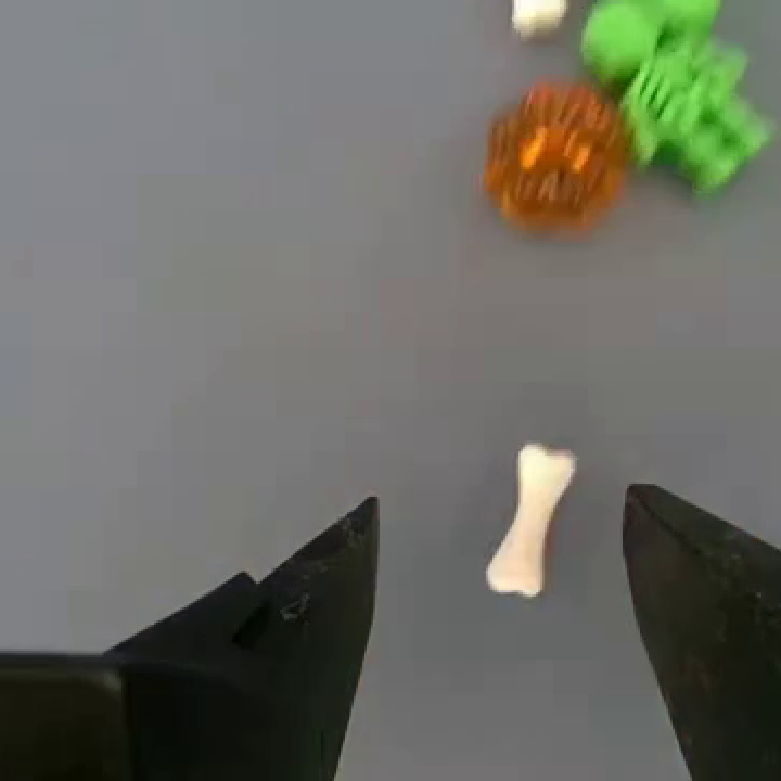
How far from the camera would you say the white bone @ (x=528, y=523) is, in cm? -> Estimated at 11.9 centimeters.
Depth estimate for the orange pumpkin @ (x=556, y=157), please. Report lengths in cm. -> About 11.8 centimeters.
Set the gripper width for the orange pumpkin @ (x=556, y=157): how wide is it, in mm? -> Close to 23 millimeters.
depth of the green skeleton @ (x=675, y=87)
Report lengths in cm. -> Roughly 11.4 centimeters.
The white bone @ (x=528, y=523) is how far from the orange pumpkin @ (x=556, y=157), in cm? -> Straight line: 6.2 centimeters.
